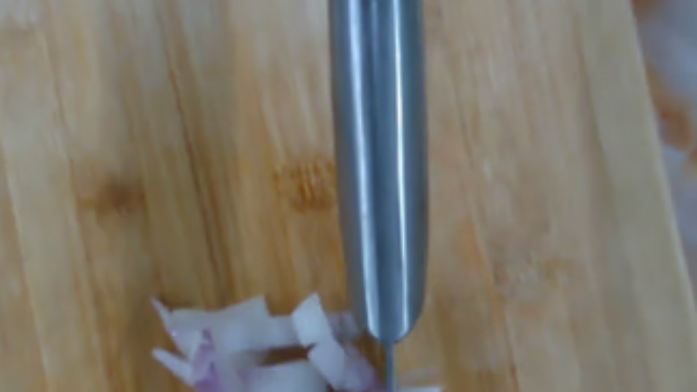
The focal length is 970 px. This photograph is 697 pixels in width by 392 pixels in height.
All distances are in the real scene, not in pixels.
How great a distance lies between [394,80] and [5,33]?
0.624 feet

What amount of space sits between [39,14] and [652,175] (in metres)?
0.195

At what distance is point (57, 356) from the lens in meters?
0.303

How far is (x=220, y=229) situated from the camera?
0.987ft

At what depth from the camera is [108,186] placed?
0.999ft

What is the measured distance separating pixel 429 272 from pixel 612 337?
0.059 m

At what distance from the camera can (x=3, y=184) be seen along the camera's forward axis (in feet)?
1.007

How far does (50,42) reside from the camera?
0.308m

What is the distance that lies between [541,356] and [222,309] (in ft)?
0.322

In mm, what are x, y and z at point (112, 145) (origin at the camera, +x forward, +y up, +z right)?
(305, 15, -72)

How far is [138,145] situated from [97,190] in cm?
1.9

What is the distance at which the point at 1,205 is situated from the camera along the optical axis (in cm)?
30.7

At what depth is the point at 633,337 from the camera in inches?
11.37

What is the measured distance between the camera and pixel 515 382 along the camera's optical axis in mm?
291

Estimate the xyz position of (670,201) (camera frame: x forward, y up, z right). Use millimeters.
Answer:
(291, -2, 98)

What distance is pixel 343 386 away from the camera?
0.947ft

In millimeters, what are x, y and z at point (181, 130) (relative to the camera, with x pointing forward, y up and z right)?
(304, 20, -51)

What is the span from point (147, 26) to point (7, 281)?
89 millimetres
